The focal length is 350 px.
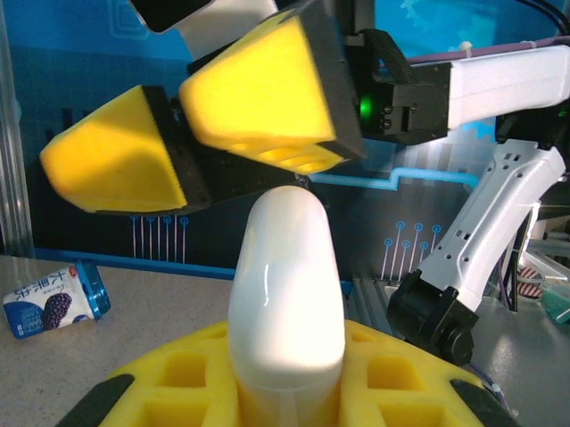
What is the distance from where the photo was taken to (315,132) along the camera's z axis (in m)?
0.093

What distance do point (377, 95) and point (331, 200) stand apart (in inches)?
18.36

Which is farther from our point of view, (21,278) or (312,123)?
(21,278)

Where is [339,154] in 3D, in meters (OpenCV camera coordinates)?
(0.017, -0.019, 0.111)

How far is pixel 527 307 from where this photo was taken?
0.674 meters

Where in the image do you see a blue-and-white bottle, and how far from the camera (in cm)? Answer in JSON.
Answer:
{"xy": [53, 299], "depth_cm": 46.7}

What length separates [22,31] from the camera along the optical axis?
0.644 meters

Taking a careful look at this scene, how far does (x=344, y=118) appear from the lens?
4.20 inches

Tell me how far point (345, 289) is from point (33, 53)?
76.2 centimetres

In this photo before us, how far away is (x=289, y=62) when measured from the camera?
8.9cm

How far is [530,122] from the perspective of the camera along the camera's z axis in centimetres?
38.6

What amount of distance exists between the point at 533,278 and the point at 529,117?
43.4 centimetres

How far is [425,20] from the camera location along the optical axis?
619mm

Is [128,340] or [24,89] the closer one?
[128,340]

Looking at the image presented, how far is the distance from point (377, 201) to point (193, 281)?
394 mm

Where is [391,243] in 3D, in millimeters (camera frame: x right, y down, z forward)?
(219, 62, 714)

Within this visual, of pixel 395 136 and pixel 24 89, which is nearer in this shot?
pixel 395 136

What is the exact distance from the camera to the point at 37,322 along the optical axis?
459 millimetres
